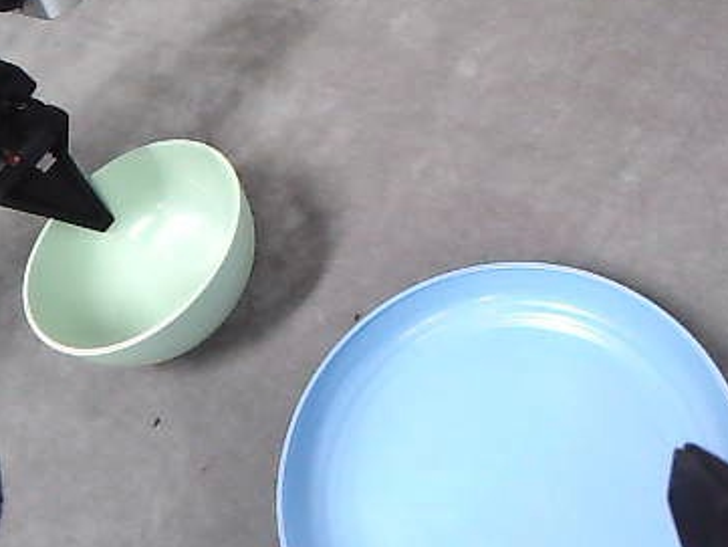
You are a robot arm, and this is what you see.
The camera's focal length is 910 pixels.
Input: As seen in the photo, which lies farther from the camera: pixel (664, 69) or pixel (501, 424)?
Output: Pixel (664, 69)
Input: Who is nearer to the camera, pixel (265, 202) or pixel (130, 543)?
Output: Pixel (130, 543)
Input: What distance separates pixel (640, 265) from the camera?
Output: 0.437 m
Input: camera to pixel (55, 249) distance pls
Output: 0.512 m
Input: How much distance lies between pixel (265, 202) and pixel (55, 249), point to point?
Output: 0.122 m
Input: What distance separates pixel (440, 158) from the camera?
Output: 0.507 m
